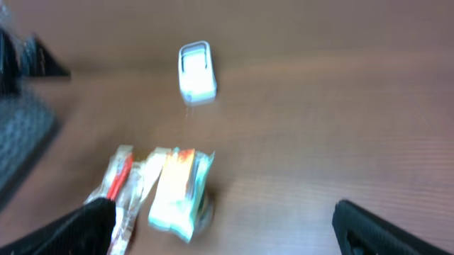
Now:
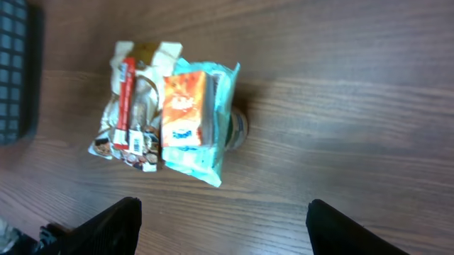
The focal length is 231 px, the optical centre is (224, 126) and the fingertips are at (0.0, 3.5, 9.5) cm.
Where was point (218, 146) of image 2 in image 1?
[194, 204]
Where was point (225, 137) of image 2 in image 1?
[199, 203]
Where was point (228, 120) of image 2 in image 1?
[202, 193]
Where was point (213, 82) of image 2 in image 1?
[197, 163]
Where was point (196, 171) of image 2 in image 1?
[174, 225]
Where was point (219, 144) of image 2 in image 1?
[195, 203]
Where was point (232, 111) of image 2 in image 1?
[205, 190]
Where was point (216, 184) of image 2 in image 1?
[188, 235]
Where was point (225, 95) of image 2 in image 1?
[203, 172]
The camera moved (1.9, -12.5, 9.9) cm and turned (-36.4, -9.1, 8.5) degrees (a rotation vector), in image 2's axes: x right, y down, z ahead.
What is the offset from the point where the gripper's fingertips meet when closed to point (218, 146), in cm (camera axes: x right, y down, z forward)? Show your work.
In image 1: (194, 204)
Lens distortion: small
Without the rotation = (194, 204) rotated by (36.4, 9.1, -8.5) degrees = (233, 53)
Shift in y = 53 - 146 = -93 px
Pixels from centre = 53 - 126 = -73 px
Depth = (focal length * move down - pixels from centre * move ahead) / shift = (231 * (-12.5) - (-73) * 9.9) / (-93) = (-2887.5 - (-722.7)) / (-93) = -2164.8 / (-93) = 23.3 cm
Right of the camera = (x - centre x) * depth / focal length = (218 - 224) * 23.3 / 231 = -0.6 cm
Down from the camera = (y - centre y) * depth / focal length = (146 - 126) * 23.3 / 231 = 2.0 cm
From the fingertips = (right, down, depth) - fingertips = (-0.6, 2.0, 23.3) - (0.0, 3.5, 9.5) = (-0.6, -1.5, 13.8) cm
Between the fingers? no
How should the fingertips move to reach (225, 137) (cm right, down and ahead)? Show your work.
In image 1: (199, 203)
Lens distortion: small
Without the rotation = (199, 203) rotated by (36.4, 9.1, -8.5) degrees = (237, 51)
Shift in y = 51 - 137 = -86 px
Pixels from centre = 51 - 126 = -75 px
Depth = (focal length * move down - pixels from centre * move ahead) / shift = (231 * (-12.5) - (-75) * 9.9) / (-86) = (-2887.5 - (-742.5)) / (-86) = -2145 / (-86) = 24.9 cm
Right of the camera = (x - centre x) * depth / focal length = (225 - 224) * 24.9 / 231 = 0.1 cm
Down from the camera = (y - centre y) * depth / focal length = (137 - 126) * 24.9 / 231 = 1.2 cm
From the fingertips = (right, down, depth) - fingertips = (0.1, 1.2, 24.9) - (0.0, 3.5, 9.5) = (0.1, -2.3, 15.4) cm
Between the fingers? no
